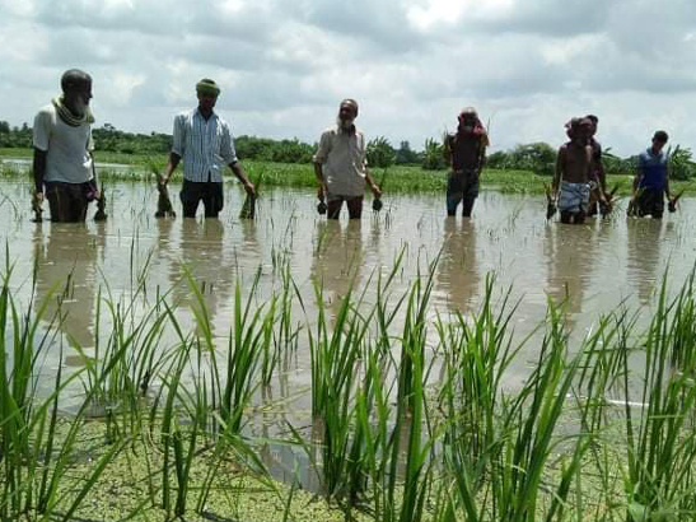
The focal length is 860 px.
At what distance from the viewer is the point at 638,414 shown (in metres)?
2.55

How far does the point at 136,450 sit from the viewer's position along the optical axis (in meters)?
2.20

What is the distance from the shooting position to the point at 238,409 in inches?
78.1

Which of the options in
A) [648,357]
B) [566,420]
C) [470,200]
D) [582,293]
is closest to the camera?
[648,357]

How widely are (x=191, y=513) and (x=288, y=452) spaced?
419 mm

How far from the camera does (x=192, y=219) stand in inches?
336

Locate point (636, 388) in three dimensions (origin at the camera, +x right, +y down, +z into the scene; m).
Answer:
(0.97, 0.43, 2.86)

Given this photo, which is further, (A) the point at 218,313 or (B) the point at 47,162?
(B) the point at 47,162

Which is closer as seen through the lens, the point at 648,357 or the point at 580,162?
the point at 648,357

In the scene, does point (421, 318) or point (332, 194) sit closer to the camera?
point (421, 318)

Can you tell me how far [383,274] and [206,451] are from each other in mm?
3307

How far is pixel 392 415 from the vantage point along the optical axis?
2.55 m

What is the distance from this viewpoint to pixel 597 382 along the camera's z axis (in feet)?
8.95

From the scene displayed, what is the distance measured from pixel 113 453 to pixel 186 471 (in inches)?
7.3

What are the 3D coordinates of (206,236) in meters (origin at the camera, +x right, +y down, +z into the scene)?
(-1.18, -0.21, 7.31)

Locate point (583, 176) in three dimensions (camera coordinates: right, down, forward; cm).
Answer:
(260, -94, 944)

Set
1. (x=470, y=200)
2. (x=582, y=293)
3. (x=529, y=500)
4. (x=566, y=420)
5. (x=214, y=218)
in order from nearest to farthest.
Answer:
(x=529, y=500)
(x=566, y=420)
(x=582, y=293)
(x=214, y=218)
(x=470, y=200)

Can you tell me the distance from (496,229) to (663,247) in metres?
1.90

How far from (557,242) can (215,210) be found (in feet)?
10.5

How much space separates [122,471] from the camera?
2085mm

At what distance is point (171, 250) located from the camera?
629 centimetres

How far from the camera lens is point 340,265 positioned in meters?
5.83

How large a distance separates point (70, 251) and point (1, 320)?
4.26m
